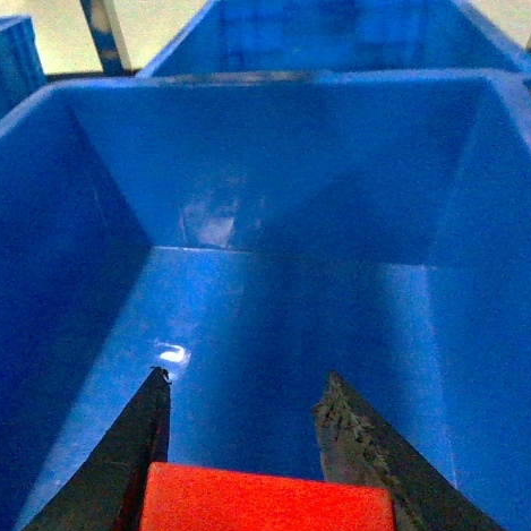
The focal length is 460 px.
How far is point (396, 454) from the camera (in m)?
0.072
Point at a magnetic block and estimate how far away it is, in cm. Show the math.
Location: (266, 507)
Opposite edges: (144, 502), (391, 502)
Size in the image = 391 - 144 = 247 px
Actual size: about 3.7 cm
Distance from the camera = focal length * actual size / size in the image = 460 * 3.7 / 247 = 6.9 cm
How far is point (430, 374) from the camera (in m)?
0.332
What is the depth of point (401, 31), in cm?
64.2
